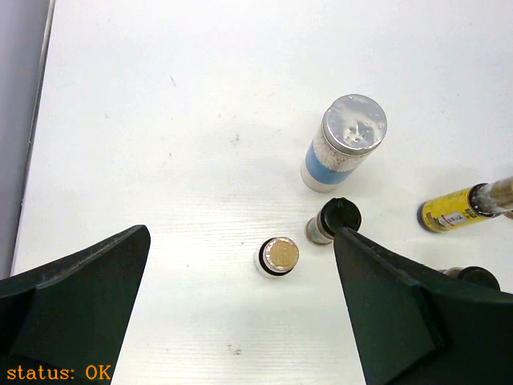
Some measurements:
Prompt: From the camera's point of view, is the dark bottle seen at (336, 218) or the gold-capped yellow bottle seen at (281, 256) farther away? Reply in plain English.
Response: Ranking the gold-capped yellow bottle seen at (281, 256) and the dark bottle seen at (336, 218) by depth, the farther comes out as the dark bottle.

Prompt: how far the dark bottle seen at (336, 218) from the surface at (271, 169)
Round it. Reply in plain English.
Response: As the crow flies, the dark bottle seen at (336, 218) to the surface at (271, 169) is 15 cm.

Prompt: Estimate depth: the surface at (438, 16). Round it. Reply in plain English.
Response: Seen from the camera, the surface at (438, 16) lies at a depth of 49 cm.

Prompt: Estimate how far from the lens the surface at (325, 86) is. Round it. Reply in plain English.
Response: The range from the camera to the surface at (325, 86) is 46 cm.

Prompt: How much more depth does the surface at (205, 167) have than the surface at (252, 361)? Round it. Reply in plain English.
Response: The camera's distance to the surface at (205, 167) is greater than its distance to the surface at (252, 361) by 6 cm.

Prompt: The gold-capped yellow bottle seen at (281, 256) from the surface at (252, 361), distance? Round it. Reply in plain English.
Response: The straight-line distance between the gold-capped yellow bottle seen at (281, 256) and the surface at (252, 361) is 19 cm.

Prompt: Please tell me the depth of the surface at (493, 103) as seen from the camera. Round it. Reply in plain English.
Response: The estimated depth of the surface at (493, 103) from the camera is 45 cm.

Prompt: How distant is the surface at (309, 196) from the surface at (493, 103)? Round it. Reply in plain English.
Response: The segment joining the surface at (493, 103) and the surface at (309, 196) has a length of 31 cm.

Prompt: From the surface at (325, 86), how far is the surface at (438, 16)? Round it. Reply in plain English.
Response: Between the surface at (325, 86) and the surface at (438, 16), the distance is 22 cm.

